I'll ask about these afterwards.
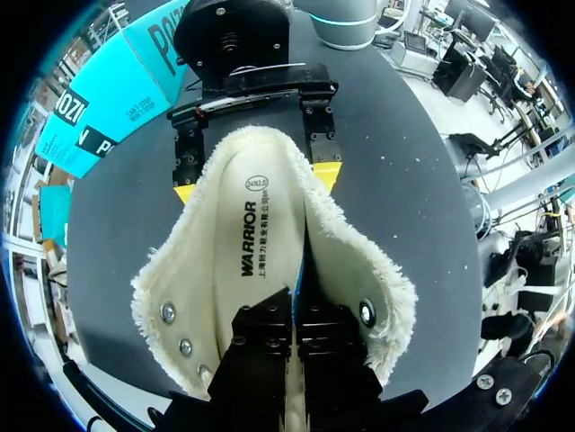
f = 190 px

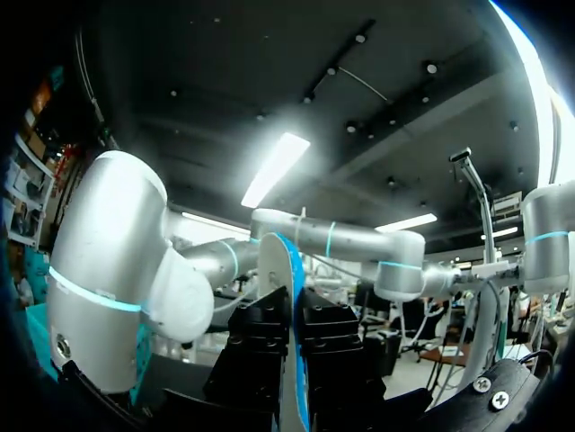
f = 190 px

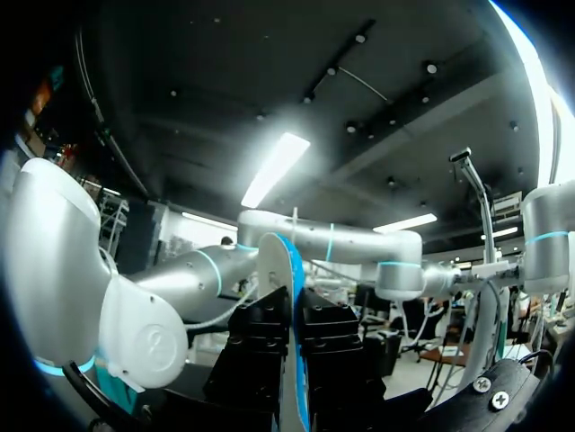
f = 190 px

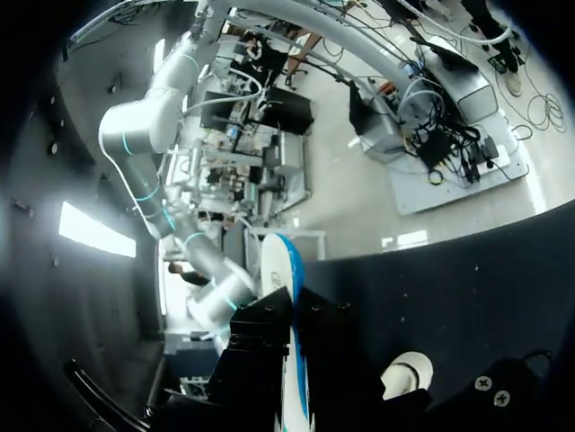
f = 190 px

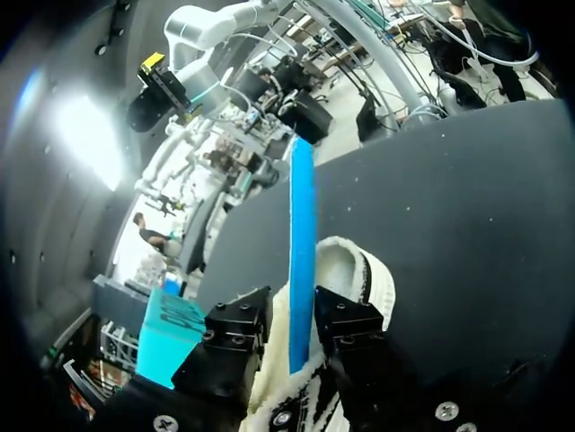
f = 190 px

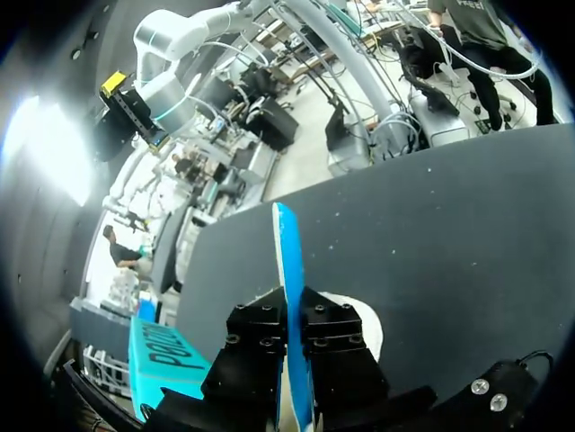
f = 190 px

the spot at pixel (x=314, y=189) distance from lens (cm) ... 28.8
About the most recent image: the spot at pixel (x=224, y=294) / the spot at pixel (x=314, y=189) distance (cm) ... 26.1
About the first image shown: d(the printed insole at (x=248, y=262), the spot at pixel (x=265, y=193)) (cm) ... 4.5
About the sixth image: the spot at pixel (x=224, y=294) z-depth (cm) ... 33.7
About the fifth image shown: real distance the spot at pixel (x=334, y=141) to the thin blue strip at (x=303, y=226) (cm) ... 198.4
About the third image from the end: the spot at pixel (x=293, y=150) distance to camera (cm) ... 191.7
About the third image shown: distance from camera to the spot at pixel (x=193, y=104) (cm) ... 180.4
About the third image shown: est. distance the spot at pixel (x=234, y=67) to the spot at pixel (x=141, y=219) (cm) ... 177.1
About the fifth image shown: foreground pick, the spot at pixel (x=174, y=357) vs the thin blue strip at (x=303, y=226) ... thin blue strip at (x=303, y=226)
